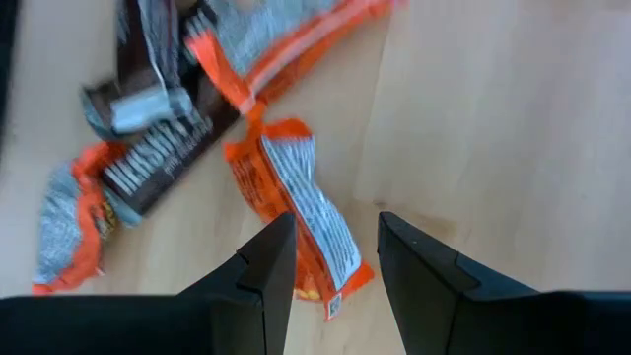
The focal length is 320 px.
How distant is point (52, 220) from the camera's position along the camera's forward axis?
0.141 meters

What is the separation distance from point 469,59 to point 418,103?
0.026 meters

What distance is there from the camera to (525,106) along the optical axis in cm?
12.4

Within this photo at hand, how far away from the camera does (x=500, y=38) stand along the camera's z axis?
125 millimetres

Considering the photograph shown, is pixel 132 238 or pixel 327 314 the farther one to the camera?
pixel 132 238

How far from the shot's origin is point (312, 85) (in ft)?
0.454

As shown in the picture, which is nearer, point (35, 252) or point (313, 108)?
point (313, 108)

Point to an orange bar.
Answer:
(298, 211)

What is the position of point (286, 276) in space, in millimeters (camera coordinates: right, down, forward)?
(-7, 27, 85)

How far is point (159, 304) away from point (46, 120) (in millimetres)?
179

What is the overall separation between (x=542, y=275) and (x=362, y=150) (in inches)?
3.37

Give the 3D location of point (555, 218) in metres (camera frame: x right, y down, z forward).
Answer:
(0.093, 0.017, 0.123)

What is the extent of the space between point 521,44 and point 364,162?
76 millimetres

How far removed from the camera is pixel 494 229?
126 mm

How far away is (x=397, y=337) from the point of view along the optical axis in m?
0.133

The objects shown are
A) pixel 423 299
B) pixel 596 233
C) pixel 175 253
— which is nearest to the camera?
pixel 423 299

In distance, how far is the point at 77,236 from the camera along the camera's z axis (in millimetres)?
140

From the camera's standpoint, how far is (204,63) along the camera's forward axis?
0.128 metres
